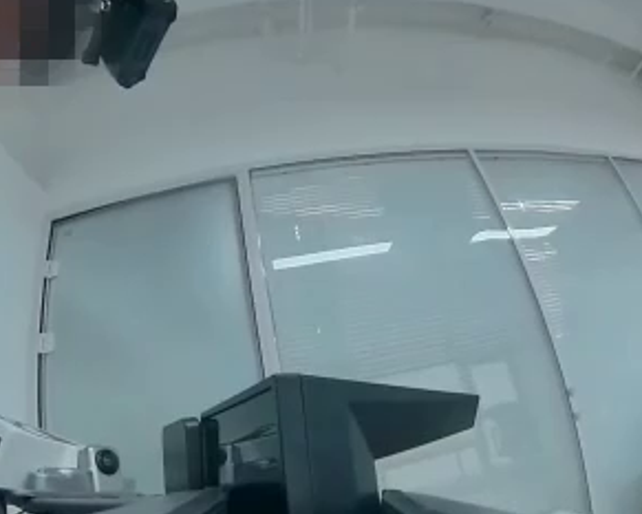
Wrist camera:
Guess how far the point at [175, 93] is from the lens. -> 1.70 metres
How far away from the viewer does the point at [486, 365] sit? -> 1.13 metres
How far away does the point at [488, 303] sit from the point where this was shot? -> 1.25 metres
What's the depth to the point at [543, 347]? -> 1.17 metres
